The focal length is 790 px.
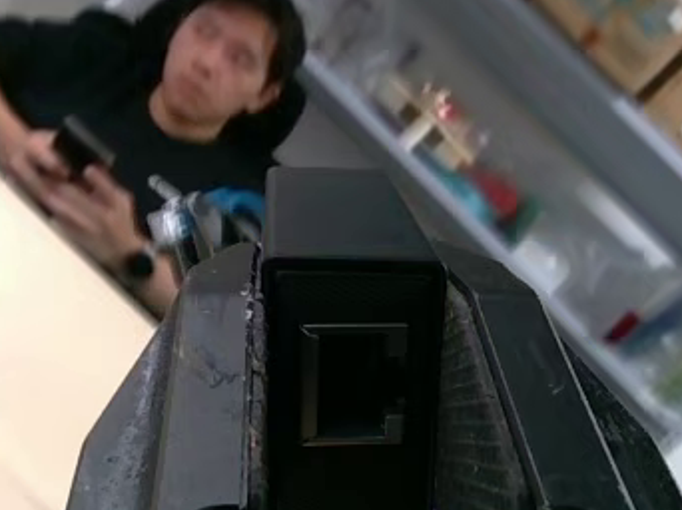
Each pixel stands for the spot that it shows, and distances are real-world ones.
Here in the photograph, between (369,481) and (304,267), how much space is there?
0.024 meters

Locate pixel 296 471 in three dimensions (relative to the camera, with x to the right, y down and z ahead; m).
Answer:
(-0.005, 0.022, 0.083)

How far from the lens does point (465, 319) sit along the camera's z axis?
78mm

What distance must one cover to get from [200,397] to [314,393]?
0.061 feet

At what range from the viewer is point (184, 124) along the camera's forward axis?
3.687 feet

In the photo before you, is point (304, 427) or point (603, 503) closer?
point (603, 503)

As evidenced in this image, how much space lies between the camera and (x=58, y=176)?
0.828m

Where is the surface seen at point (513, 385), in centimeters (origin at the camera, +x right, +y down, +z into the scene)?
(1.4, 1.1, 6.8)

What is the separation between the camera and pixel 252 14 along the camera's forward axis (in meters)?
1.053

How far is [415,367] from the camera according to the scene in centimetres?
8.2

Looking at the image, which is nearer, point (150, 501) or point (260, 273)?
point (150, 501)

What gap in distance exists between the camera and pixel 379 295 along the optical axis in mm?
81

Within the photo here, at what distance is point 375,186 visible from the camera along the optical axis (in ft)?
0.355

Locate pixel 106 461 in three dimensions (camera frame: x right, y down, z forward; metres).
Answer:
(-0.019, 0.017, 0.064)

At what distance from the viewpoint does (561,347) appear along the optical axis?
7.3cm

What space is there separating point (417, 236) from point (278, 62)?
1.045 meters

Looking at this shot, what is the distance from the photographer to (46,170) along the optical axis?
82.4cm

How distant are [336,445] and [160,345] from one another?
2.1cm

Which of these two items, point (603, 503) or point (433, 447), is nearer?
point (603, 503)
